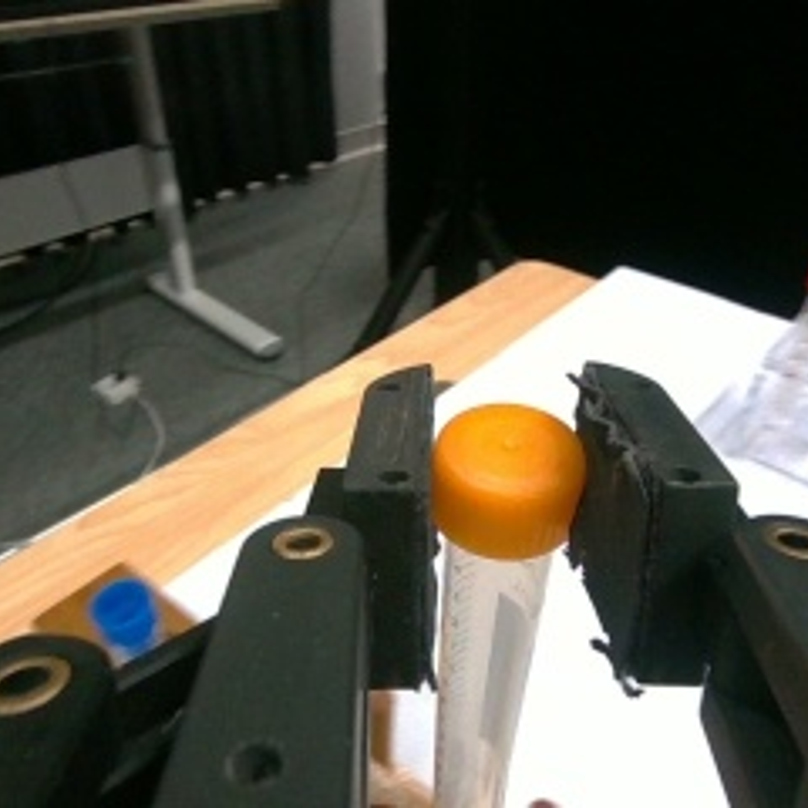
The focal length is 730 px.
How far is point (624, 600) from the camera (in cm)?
7.9
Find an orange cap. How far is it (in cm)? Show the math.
Pixel: (510, 462)
Edge pixels: (510, 405), (510, 557)
Size in pixels = 557 - 405 = 152 px
True size: about 1.9 cm
Depth = focal length * true size / size in pixels = 730 * 1.9 / 152 = 9.1 cm
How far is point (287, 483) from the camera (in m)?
0.45
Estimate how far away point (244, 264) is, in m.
2.05
